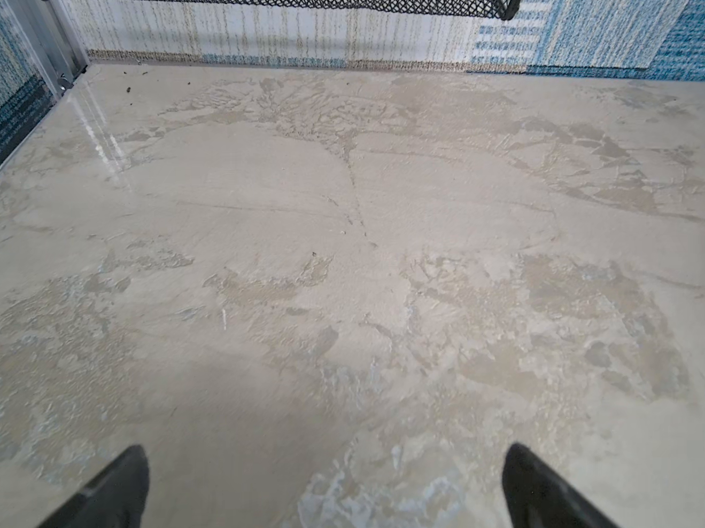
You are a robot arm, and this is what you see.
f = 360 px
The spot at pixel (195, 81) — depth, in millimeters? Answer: About 321 mm.
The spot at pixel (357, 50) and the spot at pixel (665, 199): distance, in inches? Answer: About 11.5 in.
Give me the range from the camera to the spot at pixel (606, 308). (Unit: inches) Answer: About 8.2 in.
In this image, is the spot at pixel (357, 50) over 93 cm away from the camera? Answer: No.
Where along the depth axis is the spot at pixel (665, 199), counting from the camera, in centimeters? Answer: About 26.7 cm.
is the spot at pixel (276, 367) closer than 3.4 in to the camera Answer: No.
